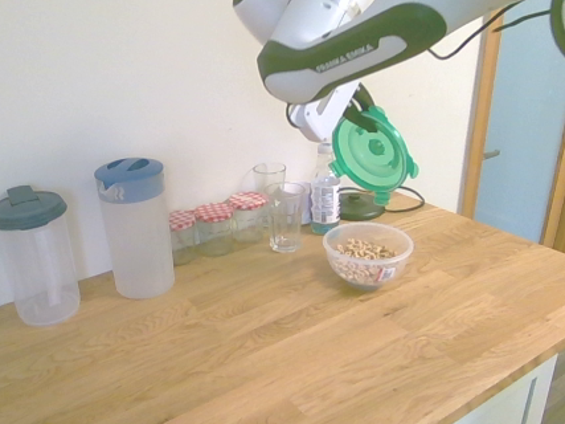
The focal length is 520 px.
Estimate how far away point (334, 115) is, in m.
0.827
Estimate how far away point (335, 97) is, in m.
0.819
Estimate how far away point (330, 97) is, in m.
0.814
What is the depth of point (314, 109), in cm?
80.6
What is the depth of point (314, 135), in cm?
81.9
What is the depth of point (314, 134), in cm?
81.7
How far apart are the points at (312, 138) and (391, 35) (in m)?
0.328
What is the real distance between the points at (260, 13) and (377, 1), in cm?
21.9
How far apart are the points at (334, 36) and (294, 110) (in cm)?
23.9
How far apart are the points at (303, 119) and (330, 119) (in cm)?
5.3
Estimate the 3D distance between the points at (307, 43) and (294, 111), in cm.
19.4
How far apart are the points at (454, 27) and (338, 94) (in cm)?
32.6
